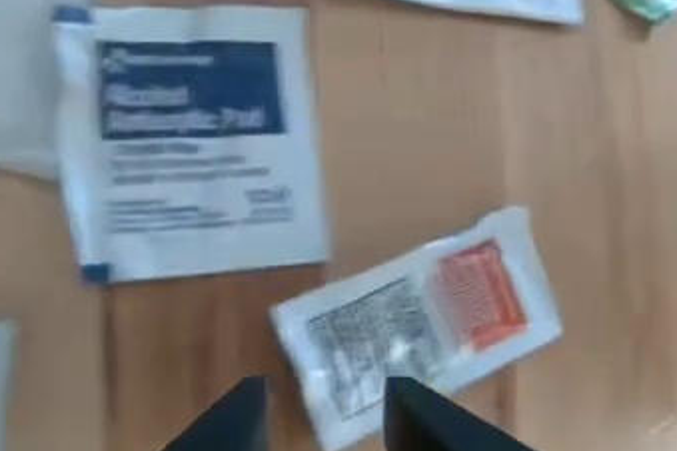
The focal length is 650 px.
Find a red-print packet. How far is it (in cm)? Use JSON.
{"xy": [446, 312], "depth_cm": 13.9}
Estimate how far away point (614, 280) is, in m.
0.151
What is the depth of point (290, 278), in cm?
13.1
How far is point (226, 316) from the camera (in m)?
0.127
